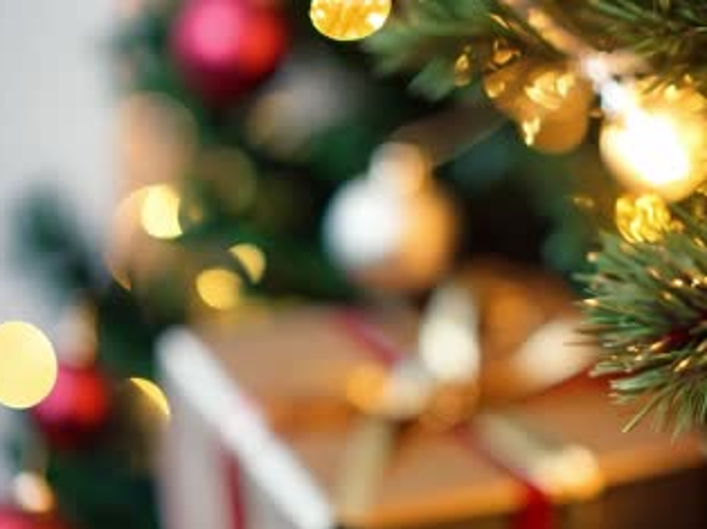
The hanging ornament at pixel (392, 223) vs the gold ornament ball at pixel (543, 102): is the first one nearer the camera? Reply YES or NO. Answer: NO
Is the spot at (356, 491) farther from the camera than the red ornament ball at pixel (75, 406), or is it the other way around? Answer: The red ornament ball at pixel (75, 406)
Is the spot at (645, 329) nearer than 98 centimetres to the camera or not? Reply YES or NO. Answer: YES
